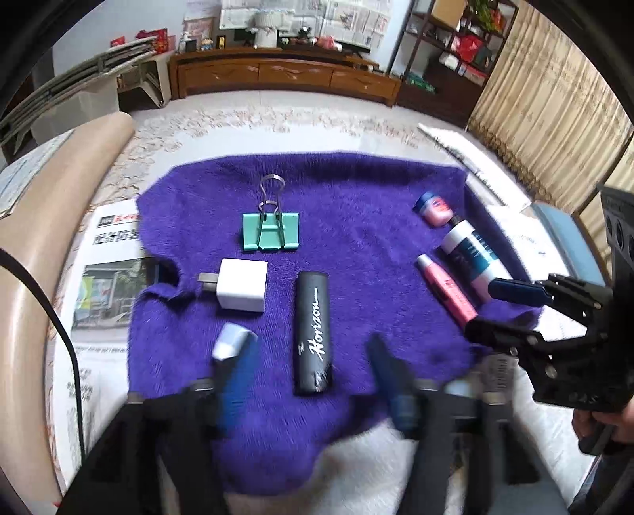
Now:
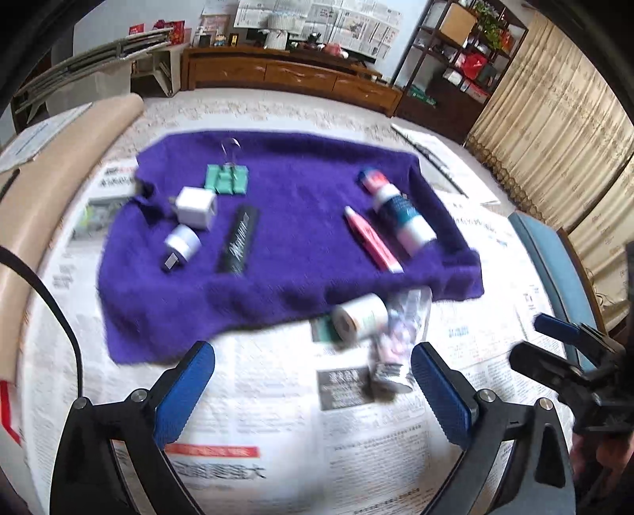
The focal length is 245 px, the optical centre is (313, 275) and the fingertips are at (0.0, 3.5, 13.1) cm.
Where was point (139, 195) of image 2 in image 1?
[159, 282]
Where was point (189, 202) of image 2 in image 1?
[235, 286]
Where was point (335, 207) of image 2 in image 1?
[405, 253]
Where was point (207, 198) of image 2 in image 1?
[259, 277]
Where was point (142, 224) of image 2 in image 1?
[173, 324]
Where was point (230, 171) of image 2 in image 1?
[276, 221]
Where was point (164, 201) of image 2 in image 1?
[194, 281]
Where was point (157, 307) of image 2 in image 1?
[247, 466]
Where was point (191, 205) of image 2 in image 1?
[239, 291]
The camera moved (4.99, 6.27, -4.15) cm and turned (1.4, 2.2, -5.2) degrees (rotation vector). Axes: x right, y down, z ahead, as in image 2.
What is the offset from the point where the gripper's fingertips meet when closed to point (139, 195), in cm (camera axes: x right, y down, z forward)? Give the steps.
Same point in image 1: (159, 282)
Lens distortion: too large to triangulate
Estimated depth ≈ 15.0 cm
Right of the camera ≈ -13.8 cm
Down from the camera ≈ -6.3 cm
From the fingertips = (right, down, depth) - fingertips = (-13.8, -6.3, 15.0) - (0.0, 3.5, 13.1) = (-13.8, -9.8, 1.9) cm
Between the fingers? no
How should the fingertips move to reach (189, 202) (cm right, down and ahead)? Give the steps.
Same point in image 1: (235, 286)
Lens distortion: too large to triangulate
Estimated depth ≈ 17.0 cm
Right of the camera ≈ -9.8 cm
Down from the camera ≈ -5.8 cm
From the fingertips = (right, down, depth) - fingertips = (-9.8, -5.8, 17.0) - (0.0, 3.5, 13.1) = (-9.8, -9.3, 3.9) cm
Between the fingers? no
